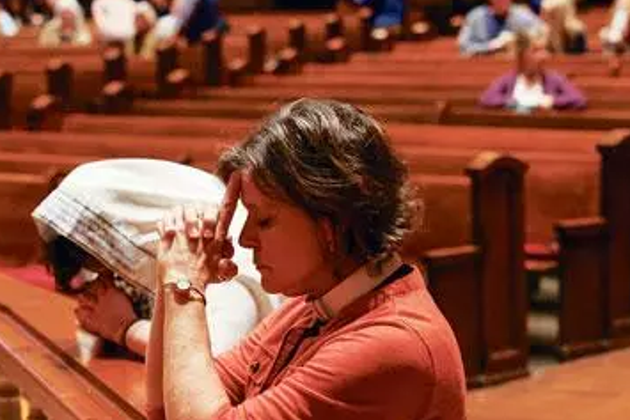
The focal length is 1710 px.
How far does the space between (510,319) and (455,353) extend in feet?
12.9

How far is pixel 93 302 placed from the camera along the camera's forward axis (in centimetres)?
283

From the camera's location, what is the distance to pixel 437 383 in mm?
2056

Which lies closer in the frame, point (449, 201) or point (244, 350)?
point (244, 350)

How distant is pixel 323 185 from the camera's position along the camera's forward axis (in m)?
2.09

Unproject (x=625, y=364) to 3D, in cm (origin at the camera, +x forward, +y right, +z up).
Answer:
(612, 111, -55)

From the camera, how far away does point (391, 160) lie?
2122mm

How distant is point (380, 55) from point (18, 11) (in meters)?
6.29

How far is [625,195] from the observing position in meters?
6.47

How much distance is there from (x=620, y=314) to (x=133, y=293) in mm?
3867

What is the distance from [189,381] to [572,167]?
456cm

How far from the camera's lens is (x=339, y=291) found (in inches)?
84.5

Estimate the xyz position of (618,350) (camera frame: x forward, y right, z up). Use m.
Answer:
(6.37, 1.13, -0.52)

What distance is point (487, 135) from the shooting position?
7.29 meters

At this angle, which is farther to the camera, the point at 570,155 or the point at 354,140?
the point at 570,155

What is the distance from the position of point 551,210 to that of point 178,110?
3694 millimetres

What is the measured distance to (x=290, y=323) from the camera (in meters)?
2.29

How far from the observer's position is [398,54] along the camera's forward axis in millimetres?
12440

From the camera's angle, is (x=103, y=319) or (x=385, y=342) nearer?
(x=385, y=342)

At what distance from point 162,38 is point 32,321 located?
9957 millimetres

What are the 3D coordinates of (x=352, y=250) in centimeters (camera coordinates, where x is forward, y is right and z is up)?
(214, 5, -5)

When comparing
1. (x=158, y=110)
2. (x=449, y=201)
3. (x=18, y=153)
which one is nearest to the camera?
(x=449, y=201)

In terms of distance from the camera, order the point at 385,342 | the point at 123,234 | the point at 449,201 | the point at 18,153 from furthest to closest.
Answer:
the point at 18,153, the point at 449,201, the point at 123,234, the point at 385,342
